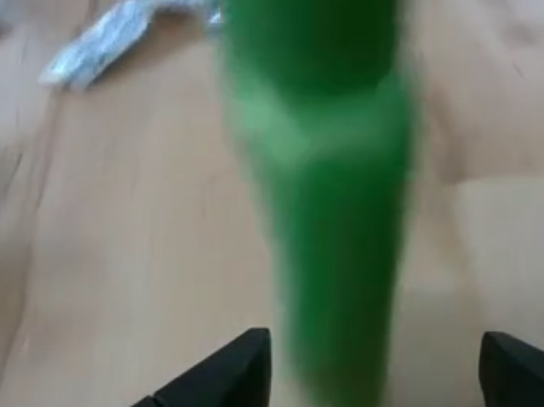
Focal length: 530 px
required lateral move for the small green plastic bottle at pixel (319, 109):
Left
